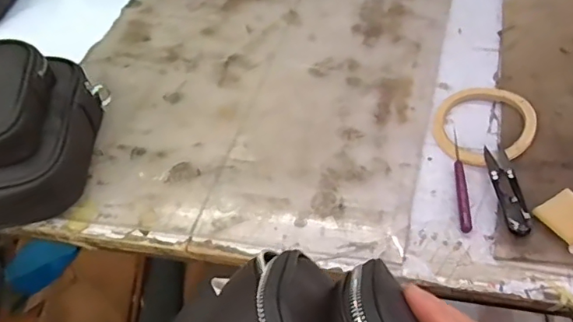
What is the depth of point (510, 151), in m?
0.471
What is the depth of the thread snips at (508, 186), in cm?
42.4
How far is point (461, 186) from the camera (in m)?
0.440
